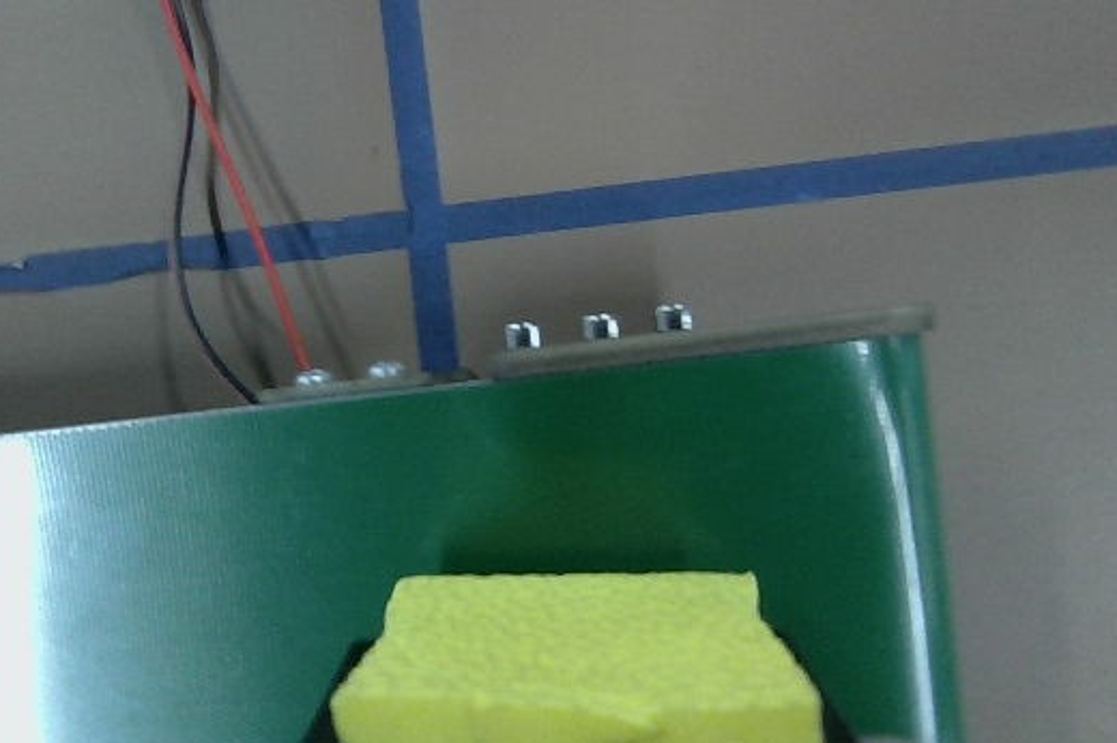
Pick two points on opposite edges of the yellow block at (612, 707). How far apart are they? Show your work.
Real size ≈ 6.2 cm
Edges: (334, 707), (819, 707)
Size in the image = 819 - 334 = 485 px
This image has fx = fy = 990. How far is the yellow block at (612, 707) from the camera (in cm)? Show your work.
Depth = focal length × real size / size in the image = 990 × 6.2 / 485 = 12.7 cm
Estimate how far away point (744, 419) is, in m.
0.179
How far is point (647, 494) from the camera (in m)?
0.181
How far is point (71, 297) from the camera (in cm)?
25.8
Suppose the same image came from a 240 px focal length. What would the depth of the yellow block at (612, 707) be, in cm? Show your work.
Depth = focal length × real size / size in the image = 240 × 6.2 / 485 = 3.1 cm
